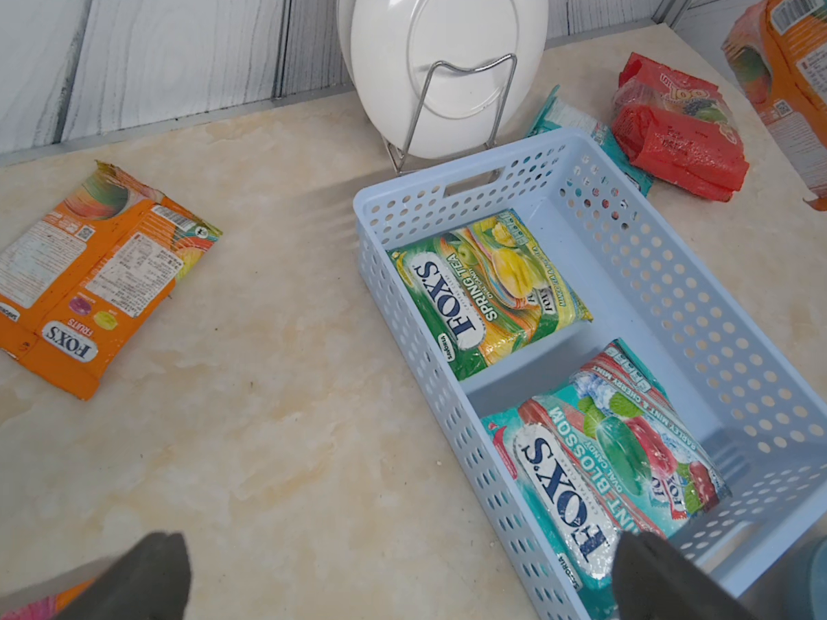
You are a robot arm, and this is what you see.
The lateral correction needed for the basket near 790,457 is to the right.
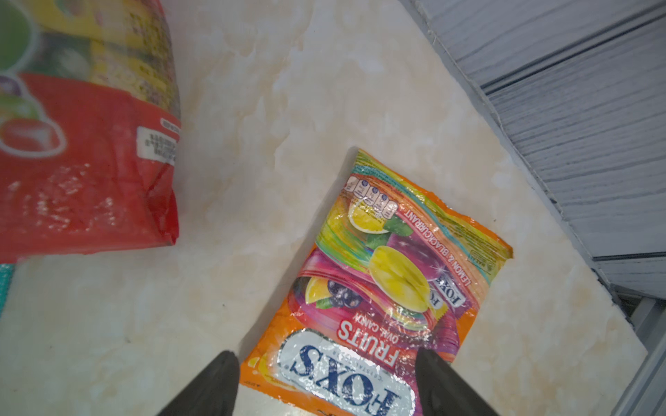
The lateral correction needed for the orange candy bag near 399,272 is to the right.
